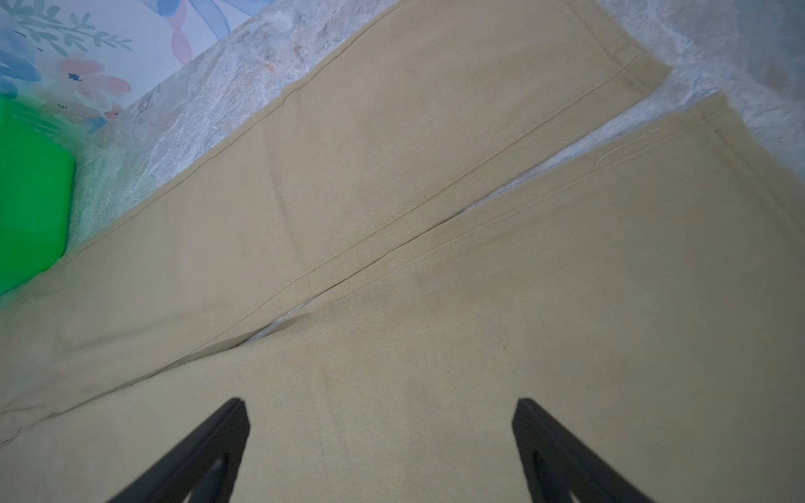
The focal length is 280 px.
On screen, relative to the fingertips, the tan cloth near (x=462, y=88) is higher.
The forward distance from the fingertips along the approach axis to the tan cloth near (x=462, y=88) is 22 centimetres.
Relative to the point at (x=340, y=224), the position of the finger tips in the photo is lower.
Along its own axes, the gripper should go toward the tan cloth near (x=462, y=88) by 7 centimetres to the right and 10 centimetres up.
